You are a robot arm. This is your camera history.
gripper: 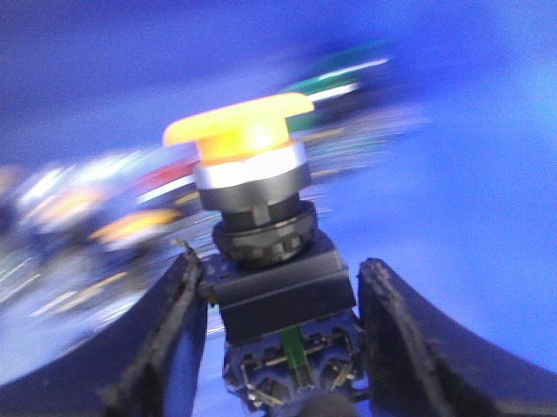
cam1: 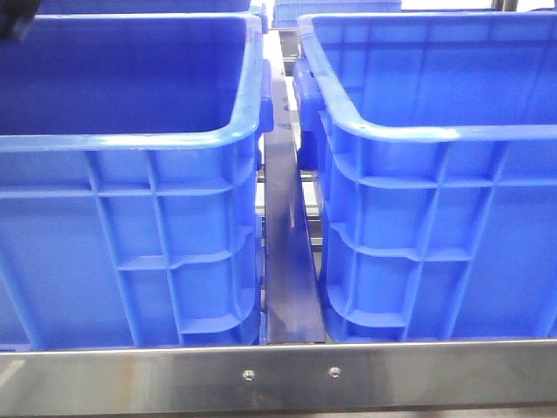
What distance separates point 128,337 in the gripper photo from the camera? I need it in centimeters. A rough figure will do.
The photo places point 128,337 in the gripper photo at a depth of 7 centimetres.
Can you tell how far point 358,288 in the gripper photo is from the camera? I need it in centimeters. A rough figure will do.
Point 358,288 in the gripper photo lies at roughly 10 centimetres from the camera.
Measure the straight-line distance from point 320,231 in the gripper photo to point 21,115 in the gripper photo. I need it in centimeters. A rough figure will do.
A string stretched from point 320,231 in the gripper photo to point 21,115 in the gripper photo would measure 27 centimetres.
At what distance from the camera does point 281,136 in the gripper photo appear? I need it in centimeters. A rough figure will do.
Along the camera's viewing axis, point 281,136 in the gripper photo is 10 centimetres out.
